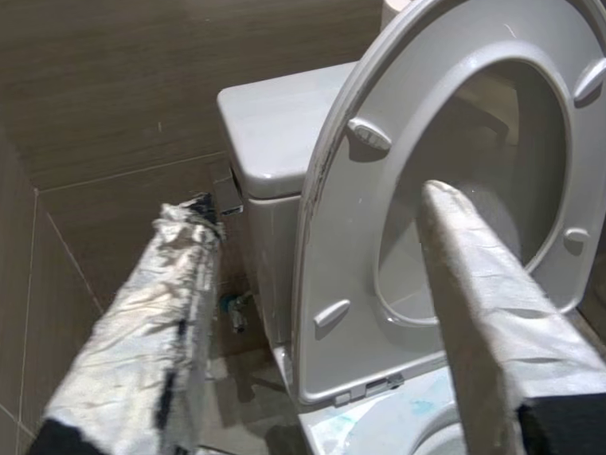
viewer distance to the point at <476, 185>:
24.3 inches
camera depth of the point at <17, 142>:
28.9 inches
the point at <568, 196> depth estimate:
24.5 inches
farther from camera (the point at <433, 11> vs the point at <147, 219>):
The point at <147, 219>
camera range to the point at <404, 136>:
19.3 inches
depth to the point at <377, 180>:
20.5 inches
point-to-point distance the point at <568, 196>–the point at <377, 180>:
10.2 inches
